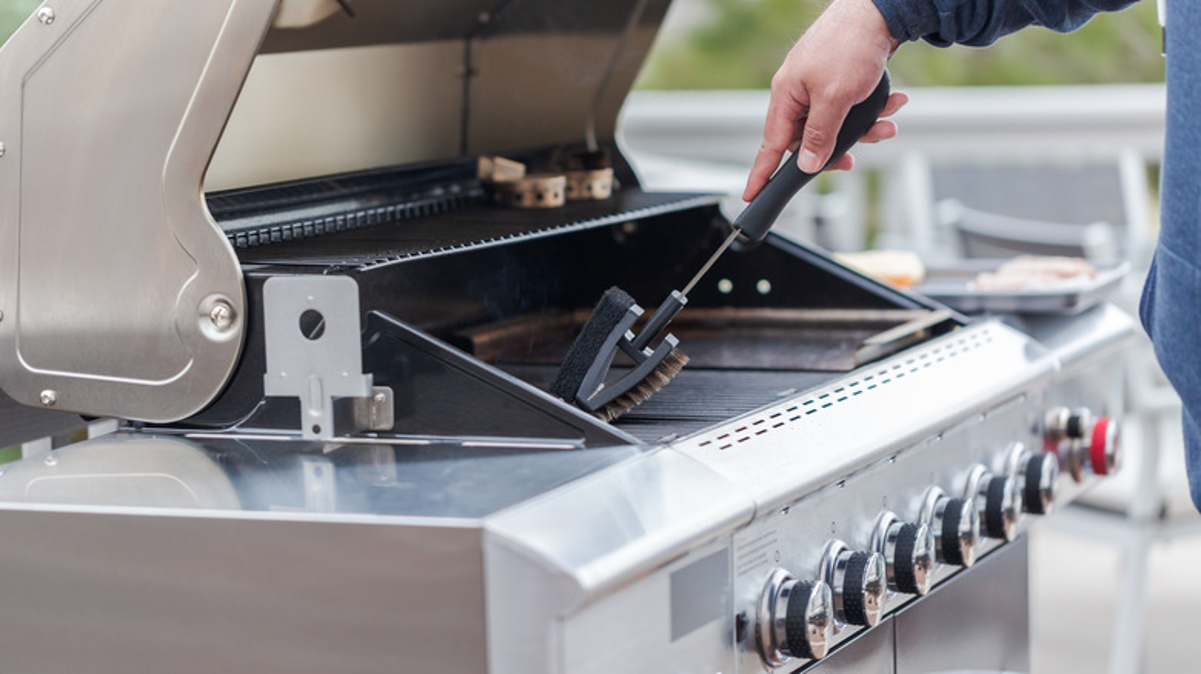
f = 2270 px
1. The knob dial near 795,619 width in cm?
approximately 6 centimeters
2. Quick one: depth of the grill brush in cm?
approximately 188 centimeters
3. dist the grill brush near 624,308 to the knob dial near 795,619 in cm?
approximately 29 centimeters
